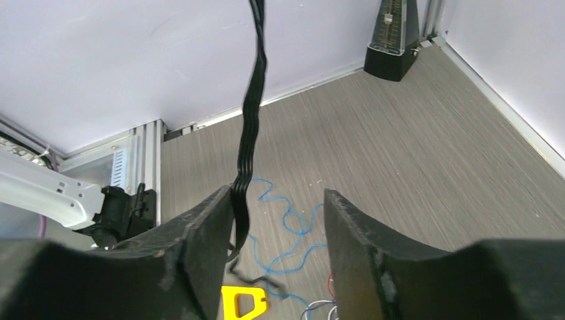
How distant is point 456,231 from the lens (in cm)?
45.6

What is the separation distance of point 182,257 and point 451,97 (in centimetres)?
65.3

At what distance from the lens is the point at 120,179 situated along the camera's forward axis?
0.682 meters

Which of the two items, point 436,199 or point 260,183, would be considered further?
point 260,183

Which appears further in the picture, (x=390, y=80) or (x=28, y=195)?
(x=390, y=80)

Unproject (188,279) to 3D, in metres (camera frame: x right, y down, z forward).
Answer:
(-0.026, 0.032, 0.078)

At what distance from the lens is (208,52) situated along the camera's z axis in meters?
0.642

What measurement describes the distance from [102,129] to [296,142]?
0.512 meters

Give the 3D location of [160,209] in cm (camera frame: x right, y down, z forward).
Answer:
(-26.5, 10.2, 61.3)

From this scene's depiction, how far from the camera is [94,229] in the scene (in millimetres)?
454

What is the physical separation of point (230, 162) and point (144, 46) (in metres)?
0.300

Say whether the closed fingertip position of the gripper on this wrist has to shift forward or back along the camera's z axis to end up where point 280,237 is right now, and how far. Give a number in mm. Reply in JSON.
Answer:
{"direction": "forward", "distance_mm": 370}

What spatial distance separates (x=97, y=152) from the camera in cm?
75.0

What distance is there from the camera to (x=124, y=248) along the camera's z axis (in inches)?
2.78

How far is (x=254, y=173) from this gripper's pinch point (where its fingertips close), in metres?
0.457

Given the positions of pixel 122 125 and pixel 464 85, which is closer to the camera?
pixel 464 85

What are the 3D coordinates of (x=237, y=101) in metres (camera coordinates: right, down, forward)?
(-0.125, -0.161, 0.775)

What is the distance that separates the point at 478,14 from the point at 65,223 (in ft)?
2.687

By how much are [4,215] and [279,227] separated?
71.2 centimetres

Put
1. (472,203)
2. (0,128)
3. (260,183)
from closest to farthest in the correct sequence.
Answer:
(472,203) → (260,183) → (0,128)

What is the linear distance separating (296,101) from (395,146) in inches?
9.92

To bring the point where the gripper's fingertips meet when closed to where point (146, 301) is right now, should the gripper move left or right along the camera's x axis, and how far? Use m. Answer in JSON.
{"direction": "left", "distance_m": 0.025}

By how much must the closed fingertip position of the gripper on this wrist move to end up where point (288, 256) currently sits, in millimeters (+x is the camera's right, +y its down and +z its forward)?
(11, 148, 348)

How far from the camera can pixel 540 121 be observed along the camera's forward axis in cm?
50.8

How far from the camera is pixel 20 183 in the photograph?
0.365 m

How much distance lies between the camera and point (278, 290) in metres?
0.473

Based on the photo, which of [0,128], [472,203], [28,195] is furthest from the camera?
[0,128]
